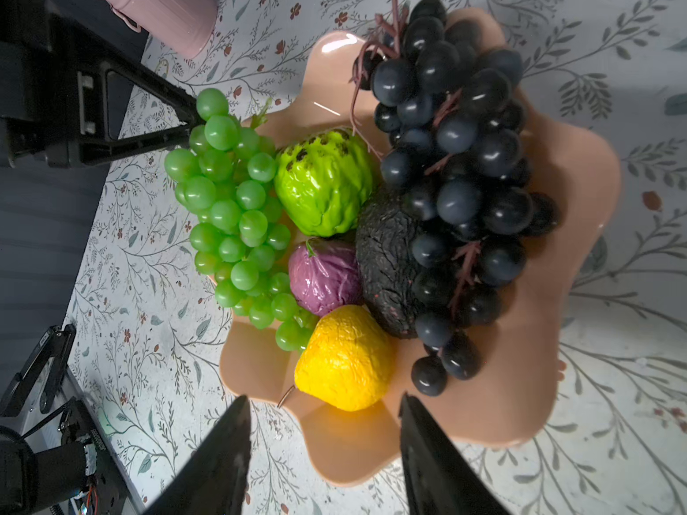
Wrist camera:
A grasp on the bumpy lime-green fruit at (323, 179) requires a jaw opening of about 6.0 cm.
The true width of the yellow fruit at (347, 363) is 4.8 cm.
From where the picture was taken, the bumpy lime-green fruit at (323, 179) is about 17.3 cm away.
Taking depth into account, the bumpy lime-green fruit at (323, 179) and the dark avocado at (388, 229) are 4.6 cm apart.
